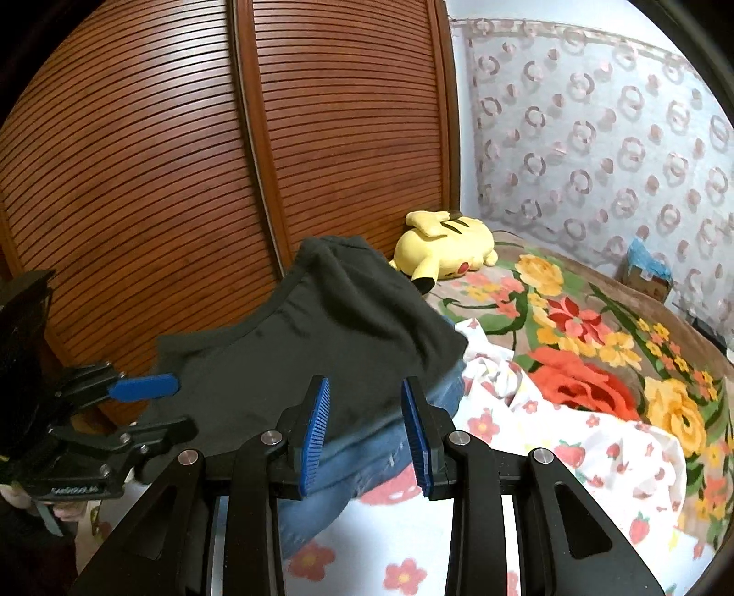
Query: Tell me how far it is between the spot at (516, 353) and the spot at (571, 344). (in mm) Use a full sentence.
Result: The actual distance between the spot at (516, 353) and the spot at (571, 344) is close to 199 mm.
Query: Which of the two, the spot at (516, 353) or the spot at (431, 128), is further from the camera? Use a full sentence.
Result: Of the spot at (516, 353) and the spot at (431, 128), the camera is farther from the spot at (431, 128).
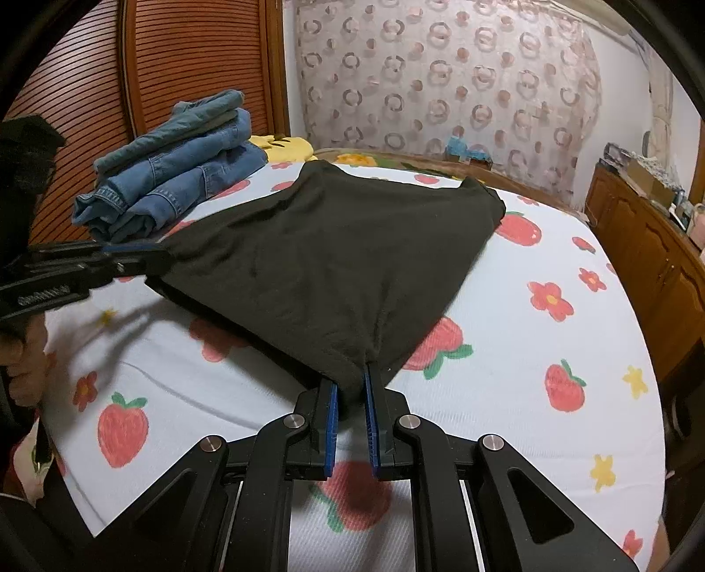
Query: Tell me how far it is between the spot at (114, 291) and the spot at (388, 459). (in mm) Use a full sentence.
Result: The actual distance between the spot at (114, 291) and the spot at (388, 459) is close to 279 mm.
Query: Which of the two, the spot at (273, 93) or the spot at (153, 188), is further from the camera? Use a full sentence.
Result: Of the spot at (273, 93) and the spot at (153, 188), the camera is farther from the spot at (273, 93).
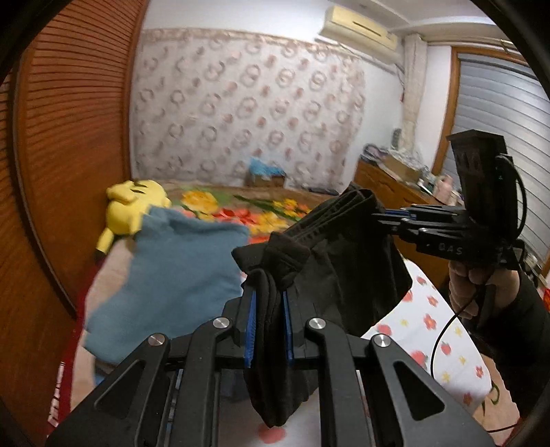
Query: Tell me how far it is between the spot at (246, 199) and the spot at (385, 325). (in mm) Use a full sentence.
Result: The actual distance between the spot at (246, 199) and the spot at (385, 325) is close to 1057 mm.
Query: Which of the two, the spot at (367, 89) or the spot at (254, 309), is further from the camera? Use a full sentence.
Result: Of the spot at (367, 89) and the spot at (254, 309), the camera is farther from the spot at (367, 89).
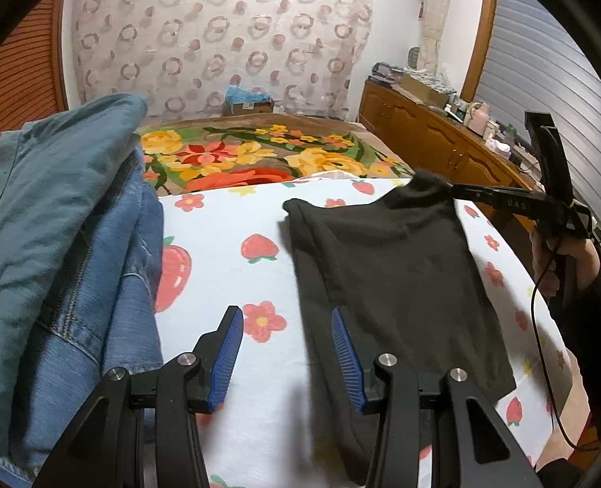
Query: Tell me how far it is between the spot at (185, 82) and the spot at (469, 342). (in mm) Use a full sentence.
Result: The actual distance between the spot at (185, 82) and the spot at (469, 342) is close to 1939 mm.
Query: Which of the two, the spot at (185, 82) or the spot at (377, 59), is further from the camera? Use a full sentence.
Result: Of the spot at (185, 82) and the spot at (377, 59), the camera is farther from the spot at (377, 59).
